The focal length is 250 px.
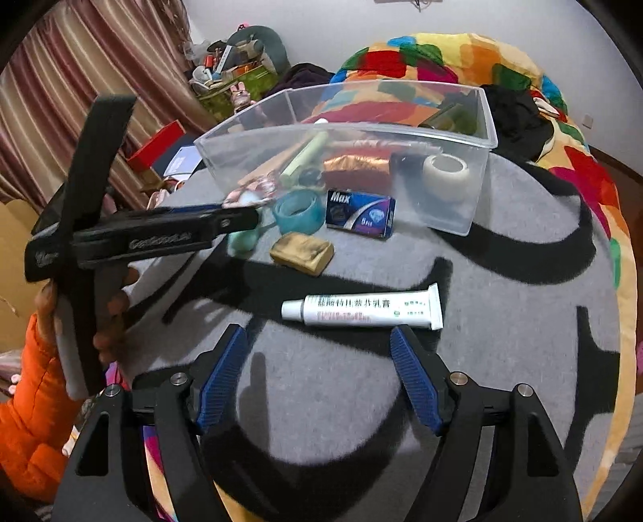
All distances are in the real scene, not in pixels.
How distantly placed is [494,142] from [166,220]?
0.173 meters

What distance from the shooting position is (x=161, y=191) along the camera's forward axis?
2.352 feet

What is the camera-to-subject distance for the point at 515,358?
0.093m

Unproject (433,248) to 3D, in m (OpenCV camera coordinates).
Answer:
(0.077, -0.012, 0.149)

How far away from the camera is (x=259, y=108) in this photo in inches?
10.04

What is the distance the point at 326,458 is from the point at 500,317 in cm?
11.7

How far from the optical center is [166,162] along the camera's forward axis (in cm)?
91.4

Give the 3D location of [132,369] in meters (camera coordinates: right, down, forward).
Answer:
(-0.146, 0.082, 0.144)

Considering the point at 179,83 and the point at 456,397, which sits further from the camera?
the point at 179,83

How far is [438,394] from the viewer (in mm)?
65

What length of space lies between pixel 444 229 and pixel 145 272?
276mm

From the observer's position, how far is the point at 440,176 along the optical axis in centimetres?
12.3

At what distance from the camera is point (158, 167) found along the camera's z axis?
892mm

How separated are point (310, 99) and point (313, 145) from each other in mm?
182

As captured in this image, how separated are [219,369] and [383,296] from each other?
0.083 metres

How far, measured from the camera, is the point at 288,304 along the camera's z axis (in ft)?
0.451

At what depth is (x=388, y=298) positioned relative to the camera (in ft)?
0.394

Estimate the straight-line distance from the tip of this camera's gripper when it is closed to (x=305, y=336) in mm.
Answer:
8

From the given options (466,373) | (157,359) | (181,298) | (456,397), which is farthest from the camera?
(181,298)

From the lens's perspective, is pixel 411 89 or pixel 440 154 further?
pixel 411 89

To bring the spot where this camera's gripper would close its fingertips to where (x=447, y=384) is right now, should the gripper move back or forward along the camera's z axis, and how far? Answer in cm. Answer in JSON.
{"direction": "back", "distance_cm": 6.1}

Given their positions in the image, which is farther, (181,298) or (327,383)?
(181,298)

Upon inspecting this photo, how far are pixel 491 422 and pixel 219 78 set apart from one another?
6.707 ft

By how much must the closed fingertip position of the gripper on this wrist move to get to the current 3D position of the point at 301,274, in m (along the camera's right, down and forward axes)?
(-0.011, -0.032, 0.033)

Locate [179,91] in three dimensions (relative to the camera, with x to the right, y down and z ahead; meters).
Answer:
(-1.005, -1.290, 1.285)

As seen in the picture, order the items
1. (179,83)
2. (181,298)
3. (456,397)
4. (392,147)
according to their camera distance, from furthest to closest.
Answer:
(179,83), (181,298), (392,147), (456,397)

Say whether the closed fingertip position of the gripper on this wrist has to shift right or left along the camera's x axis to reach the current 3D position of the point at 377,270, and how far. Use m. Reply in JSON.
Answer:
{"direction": "right", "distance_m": 0.037}
